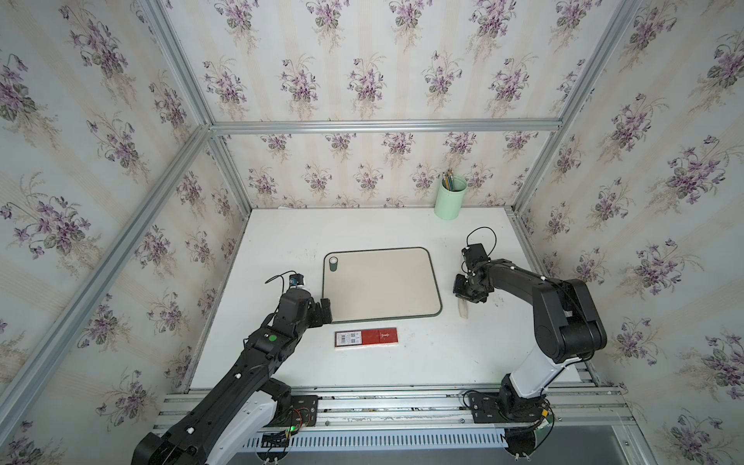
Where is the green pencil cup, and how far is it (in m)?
(448, 205), 1.144 m
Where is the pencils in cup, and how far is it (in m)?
(447, 181), 1.109 m
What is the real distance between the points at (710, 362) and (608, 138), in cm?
59.8
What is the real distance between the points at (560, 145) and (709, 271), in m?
0.567
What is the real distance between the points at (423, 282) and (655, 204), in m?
0.651
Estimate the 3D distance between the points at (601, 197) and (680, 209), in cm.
21.2
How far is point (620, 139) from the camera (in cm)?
79.3
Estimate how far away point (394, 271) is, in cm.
102.1
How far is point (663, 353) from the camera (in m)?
0.681
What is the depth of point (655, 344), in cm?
70.1
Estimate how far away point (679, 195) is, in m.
0.654
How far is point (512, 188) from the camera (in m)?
1.207
